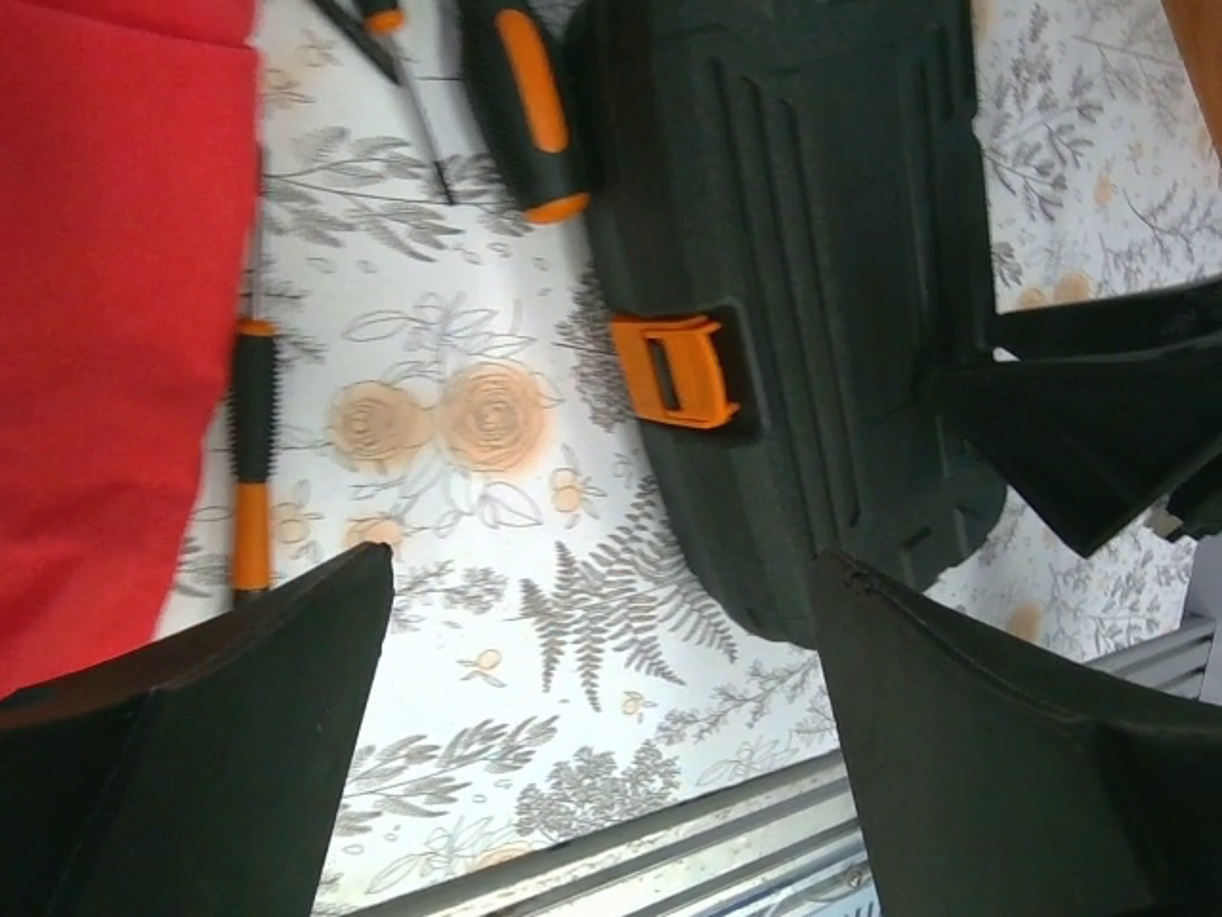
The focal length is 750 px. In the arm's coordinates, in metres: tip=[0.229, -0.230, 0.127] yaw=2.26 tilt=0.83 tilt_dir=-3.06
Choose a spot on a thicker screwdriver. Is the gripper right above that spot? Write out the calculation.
Thicker screwdriver: at (526, 106)
Spot straight below the gripper: (415, 458)
Offset right in the picture ≈ 0.029 m
Offset up in the picture ≈ 0.107 m
Picture right, in the arm's axes = (cos(yaw), sin(yaw)) = (cos(2.26), sin(2.26)) = (-0.636, 0.772)
Picture up, in the arm's axes = (-sin(yaw), cos(yaw)) = (-0.772, -0.636)
Move = offset right × picture right + offset up × picture up = 0.029 × (-0.636, 0.772) + 0.107 × (-0.772, -0.636) = (-0.101, -0.046) m
New position = tip + move = (0.229, -0.230) + (-0.101, -0.046) = (0.128, -0.276) m
Distance to move = √((-0.101)² + (-0.046)²) = 0.111 m
Lined up (within 0.02 m)? 0.111 ≥ 0.02, so no
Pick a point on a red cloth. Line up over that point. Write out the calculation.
Red cloth: at (96, 287)
Spot straight below the gripper: (415, 458)
Offset right in the picture ≈ -0.081 m
Offset up in the picture ≈ 0.054 m
Picture right, in the arm's axes = (cos(yaw), sin(yaw)) = (cos(2.26), sin(2.26)) = (-0.636, 0.772)
Picture up, in the arm's axes = (-sin(yaw), cos(yaw)) = (-0.772, -0.636)
Move = offset right × picture right + offset up × picture up = -0.081 × (-0.636, 0.772) + 0.054 × (-0.772, -0.636) = (0.010, -0.097) m
New position = tip + move = (0.229, -0.230) + (0.010, -0.097) = (0.239, -0.327) m
Distance to move = √(0.010² + (-0.097)²) = 0.098 m
Lined up already (within 0.02 m)? 0.098 ≥ 0.02, so no
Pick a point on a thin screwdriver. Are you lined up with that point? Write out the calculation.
Thin screwdriver: at (251, 478)
Spot straight below the gripper: (415, 458)
Offset right in the picture ≈ -0.052 m
Offset up in the picture ≈ 0.001 m
Picture right, in the arm's axes = (cos(yaw), sin(yaw)) = (cos(2.26), sin(2.26)) = (-0.636, 0.772)
Picture up, in the arm's axes = (-sin(yaw), cos(yaw)) = (-0.772, -0.636)
Move = offset right × picture right + offset up × picture up = -0.052 × (-0.636, 0.772) + 0.001 × (-0.772, -0.636) = (0.032, -0.041) m
New position = tip + move = (0.229, -0.230) + (0.032, -0.041) = (0.261, -0.271) m
Distance to move = √(0.032² + (-0.041)²) = 0.052 m
Lined up (within 0.02 m)? 0.052 ≥ 0.02, so no
